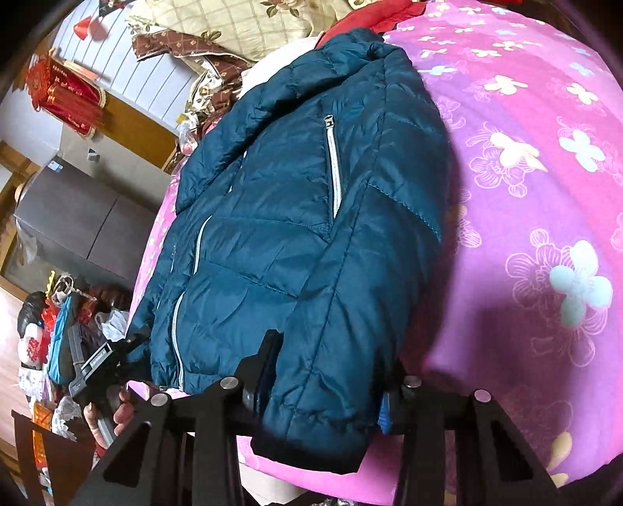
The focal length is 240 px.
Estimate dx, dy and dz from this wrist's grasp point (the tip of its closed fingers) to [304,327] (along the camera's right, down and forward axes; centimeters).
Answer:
(-0.4, -1.9, -4.5)

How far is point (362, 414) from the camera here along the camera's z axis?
7.0 cm

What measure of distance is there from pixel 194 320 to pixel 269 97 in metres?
0.32

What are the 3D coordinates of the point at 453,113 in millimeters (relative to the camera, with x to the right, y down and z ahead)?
(118, -138, 142)

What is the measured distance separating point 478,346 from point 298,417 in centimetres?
8.5

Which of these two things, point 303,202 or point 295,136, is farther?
point 295,136

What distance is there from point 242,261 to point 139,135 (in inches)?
65.41

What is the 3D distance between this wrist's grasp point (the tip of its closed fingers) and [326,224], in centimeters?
7.3

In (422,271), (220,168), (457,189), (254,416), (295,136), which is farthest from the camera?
(220,168)

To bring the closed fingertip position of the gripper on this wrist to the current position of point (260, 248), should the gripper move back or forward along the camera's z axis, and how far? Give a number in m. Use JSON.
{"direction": "forward", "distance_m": 0.044}

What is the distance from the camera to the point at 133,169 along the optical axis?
1317 millimetres

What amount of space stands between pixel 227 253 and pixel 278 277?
8.0 cm

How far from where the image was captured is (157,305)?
1.118 feet

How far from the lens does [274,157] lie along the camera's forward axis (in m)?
0.24

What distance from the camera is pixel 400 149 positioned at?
0.10m

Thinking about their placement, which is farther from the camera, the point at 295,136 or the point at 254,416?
the point at 295,136

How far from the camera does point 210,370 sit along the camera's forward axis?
0.16 m

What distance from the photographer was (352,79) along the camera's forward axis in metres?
0.21

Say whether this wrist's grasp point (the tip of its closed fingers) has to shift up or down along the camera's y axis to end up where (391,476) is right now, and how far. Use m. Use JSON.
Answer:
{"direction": "down", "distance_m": 0.065}

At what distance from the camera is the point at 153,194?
1.57 m

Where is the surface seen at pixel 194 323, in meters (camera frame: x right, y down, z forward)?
(-0.102, 0.040, 0.186)

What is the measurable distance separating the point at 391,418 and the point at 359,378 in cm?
1.7

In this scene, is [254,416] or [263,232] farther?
[263,232]

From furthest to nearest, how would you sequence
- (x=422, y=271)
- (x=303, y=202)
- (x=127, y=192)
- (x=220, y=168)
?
1. (x=127, y=192)
2. (x=220, y=168)
3. (x=303, y=202)
4. (x=422, y=271)

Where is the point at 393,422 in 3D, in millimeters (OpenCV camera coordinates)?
(24, 44, 60)

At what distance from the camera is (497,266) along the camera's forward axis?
0.09m

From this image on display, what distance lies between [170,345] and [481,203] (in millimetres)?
295
